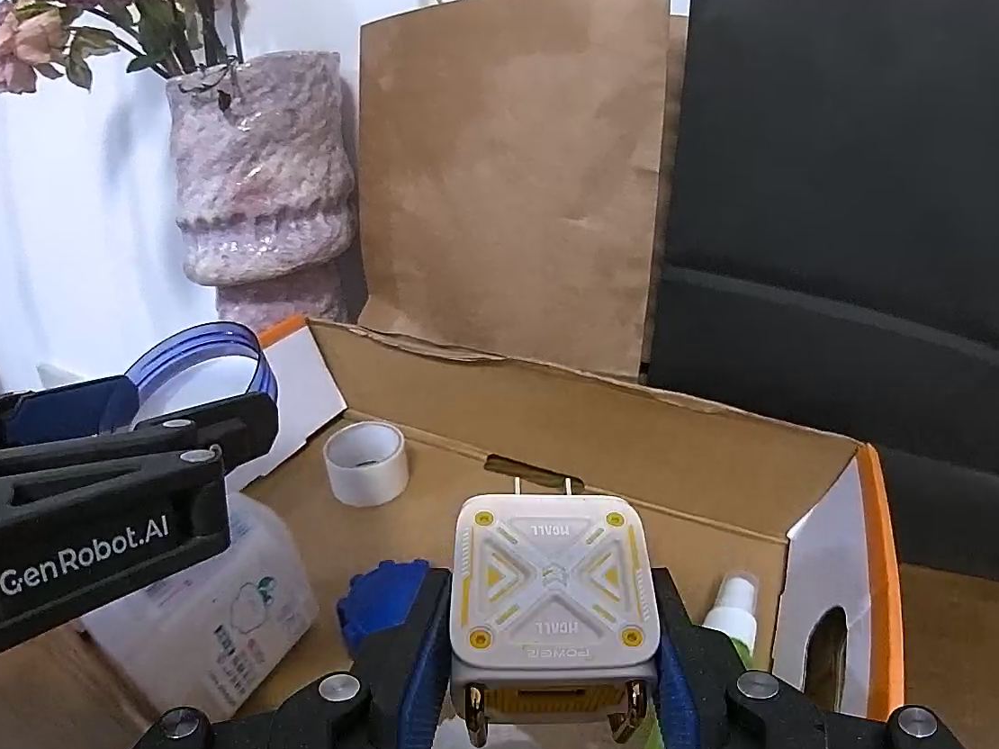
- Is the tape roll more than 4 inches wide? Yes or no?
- No.
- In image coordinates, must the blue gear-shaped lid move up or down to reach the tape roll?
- Up.
